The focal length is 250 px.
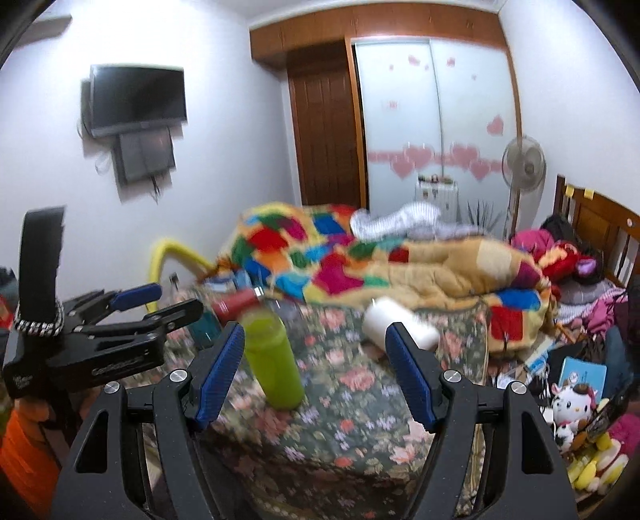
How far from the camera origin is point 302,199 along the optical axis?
126.30 inches

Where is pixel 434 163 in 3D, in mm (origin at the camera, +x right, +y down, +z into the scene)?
(1095, -901, 1889)

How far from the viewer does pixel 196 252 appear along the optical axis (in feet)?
5.622

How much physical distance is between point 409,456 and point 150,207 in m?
1.668

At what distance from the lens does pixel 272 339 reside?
288 mm

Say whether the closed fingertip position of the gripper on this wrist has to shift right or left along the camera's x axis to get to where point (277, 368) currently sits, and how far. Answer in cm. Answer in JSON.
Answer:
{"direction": "left", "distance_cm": 4.8}

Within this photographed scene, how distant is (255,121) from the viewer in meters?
2.211

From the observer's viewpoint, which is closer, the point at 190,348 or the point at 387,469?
the point at 387,469

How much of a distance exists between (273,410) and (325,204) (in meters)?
2.946

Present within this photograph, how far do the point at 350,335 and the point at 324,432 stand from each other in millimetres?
218

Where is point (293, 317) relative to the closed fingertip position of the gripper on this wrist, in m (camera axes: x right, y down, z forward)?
(-0.037, 0.060, 0.321)

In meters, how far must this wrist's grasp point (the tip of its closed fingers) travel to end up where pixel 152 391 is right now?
0.086

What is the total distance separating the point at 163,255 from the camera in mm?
1413

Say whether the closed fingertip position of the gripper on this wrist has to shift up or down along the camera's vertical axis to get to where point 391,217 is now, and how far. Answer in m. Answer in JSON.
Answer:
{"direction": "up", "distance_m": 0.274}

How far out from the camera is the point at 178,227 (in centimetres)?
152.6

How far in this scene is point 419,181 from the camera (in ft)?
5.959

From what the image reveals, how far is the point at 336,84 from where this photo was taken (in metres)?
2.343

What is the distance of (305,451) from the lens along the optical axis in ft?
0.944

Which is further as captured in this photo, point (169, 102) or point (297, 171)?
point (297, 171)

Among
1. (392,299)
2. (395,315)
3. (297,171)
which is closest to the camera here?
(395,315)

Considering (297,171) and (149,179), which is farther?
(297,171)

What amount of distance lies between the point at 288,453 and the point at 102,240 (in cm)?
137.8

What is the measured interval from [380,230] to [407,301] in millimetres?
478

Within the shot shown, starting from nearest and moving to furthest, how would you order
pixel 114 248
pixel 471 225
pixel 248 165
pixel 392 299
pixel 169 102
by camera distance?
1. pixel 392 299
2. pixel 114 248
3. pixel 169 102
4. pixel 471 225
5. pixel 248 165

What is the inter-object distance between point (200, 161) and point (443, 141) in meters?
2.031

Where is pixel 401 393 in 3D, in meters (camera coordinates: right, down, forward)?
(0.148, 0.214, 0.353)

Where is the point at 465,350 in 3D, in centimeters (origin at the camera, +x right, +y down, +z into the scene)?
(33.3, 18.6, 44.0)
